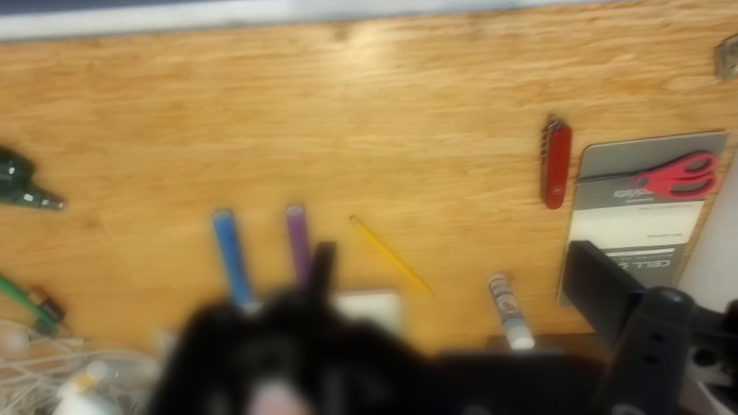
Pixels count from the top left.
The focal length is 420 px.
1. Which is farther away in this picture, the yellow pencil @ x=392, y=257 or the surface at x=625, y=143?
the yellow pencil @ x=392, y=257
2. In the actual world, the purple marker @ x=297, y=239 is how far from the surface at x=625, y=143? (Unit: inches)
roughly 12.7 inches
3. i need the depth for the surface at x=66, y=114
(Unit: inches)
roughly 14.2 inches
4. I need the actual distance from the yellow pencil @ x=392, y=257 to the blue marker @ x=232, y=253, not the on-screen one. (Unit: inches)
roughly 6.6 inches
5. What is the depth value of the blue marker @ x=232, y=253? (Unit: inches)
roughly 17.2 inches
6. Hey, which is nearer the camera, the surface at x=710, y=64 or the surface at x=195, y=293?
the surface at x=710, y=64
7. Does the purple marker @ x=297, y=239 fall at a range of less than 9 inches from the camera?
no
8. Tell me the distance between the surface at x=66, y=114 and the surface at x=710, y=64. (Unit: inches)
roughly 21.4 inches
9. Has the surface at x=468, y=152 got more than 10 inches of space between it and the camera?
yes
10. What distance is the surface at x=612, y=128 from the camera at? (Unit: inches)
roughly 15.1 inches
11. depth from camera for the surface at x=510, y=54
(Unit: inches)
roughly 13.7 inches
